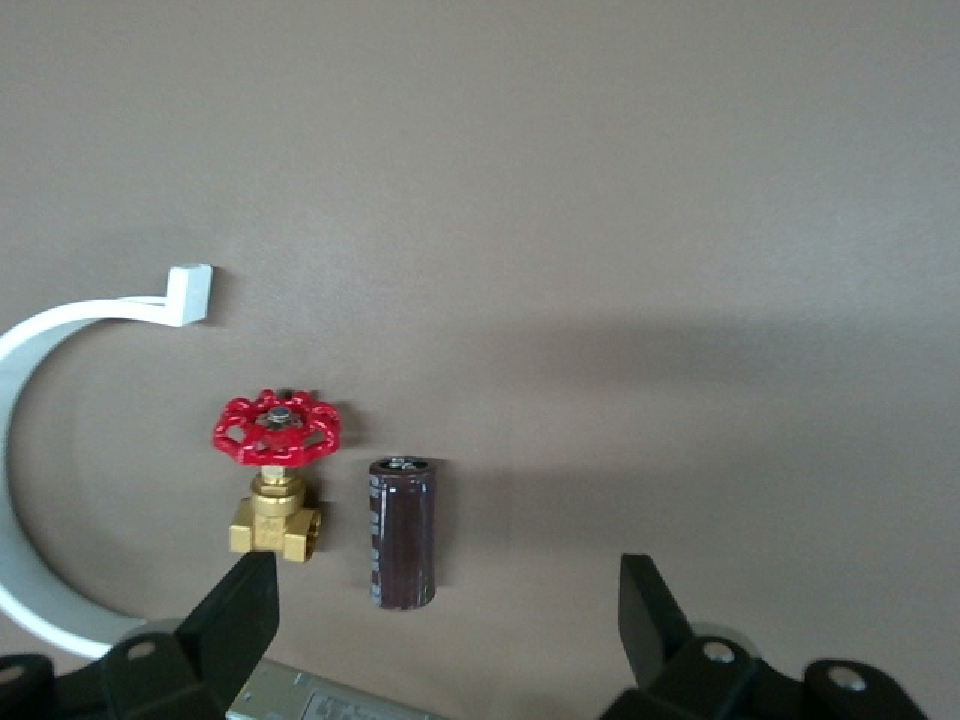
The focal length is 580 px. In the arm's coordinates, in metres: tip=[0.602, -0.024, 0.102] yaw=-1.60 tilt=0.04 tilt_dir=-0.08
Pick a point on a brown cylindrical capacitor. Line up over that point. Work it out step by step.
Brown cylindrical capacitor: pixel (401, 480)
Going straight down, the gripper lands at: (463, 486)
Gap right in the picture: about -0.025 m
Gap up in the picture: about 0.011 m
Picture right, in the arm's axes = (cos(yaw), sin(yaw)) = (cos(-1.60), sin(-1.60)) = (-0.029, -1.000)
Picture up, in the arm's axes = (-sin(yaw), cos(yaw)) = (1.000, -0.029)
Move = gap right * picture right + gap up * picture up = -0.025 * (-0.029, -1.000) + 0.011 * (1.000, -0.029) = (0.012, 0.025) m
Goal = tip + move = (0.602, -0.024) + (0.012, 0.025) = (0.614, 0.001) m
Length of the move = sqrt(0.012^2 + 0.025^2) = 0.028 m
Lined up already (within 0.02 m)? 0.028 >= 0.02, so no
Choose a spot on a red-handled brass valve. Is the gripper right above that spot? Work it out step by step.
Red-handled brass valve: pixel (278, 434)
Going straight down, the gripper lands at: (463, 486)
Gap right in the picture: about -0.072 m
Gap up in the picture: about 0.034 m
Picture right, in the arm's axes = (cos(yaw), sin(yaw)) = (cos(-1.60), sin(-1.60)) = (-0.029, -1.000)
Picture up, in the arm's axes = (-sin(yaw), cos(yaw)) = (1.000, -0.029)
Move = gap right * picture right + gap up * picture up = -0.072 * (-0.029, -1.000) + 0.034 * (1.000, -0.029) = (0.036, 0.071) m
Goal = tip + move = (0.602, -0.024) + (0.036, 0.071) = (0.638, 0.047) m
Length of the move = sqrt(0.036^2 + 0.071^2) = 0.080 m
Lined up (within 0.02 m)? 0.080 >= 0.02, so no
